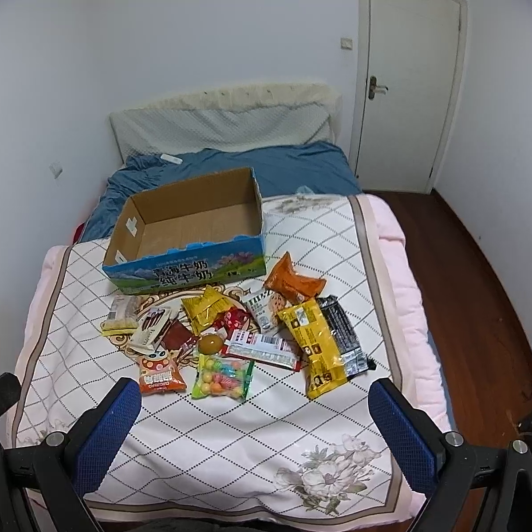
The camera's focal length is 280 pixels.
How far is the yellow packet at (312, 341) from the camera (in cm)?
46.0
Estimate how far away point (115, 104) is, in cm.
129.3
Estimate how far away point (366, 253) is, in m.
0.534
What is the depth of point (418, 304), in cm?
49.1
